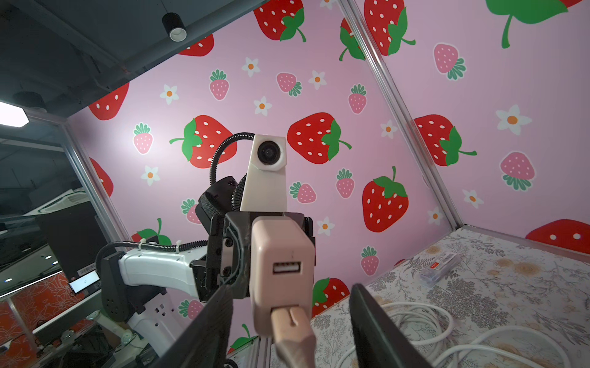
Operator: What depth does the camera see pixel (377, 33) at?
Robot: 26.9in
Operator: Pixel (321, 224) and pixel (253, 287): which of them is farther from the lens?
Robot: pixel (321, 224)
Operator: Estimate depth: pixel (360, 339).
Robot: 3.2in
Operator: What is the direct line distance between pixel (344, 37) and pixel (321, 224)?
Robot: 24.6in
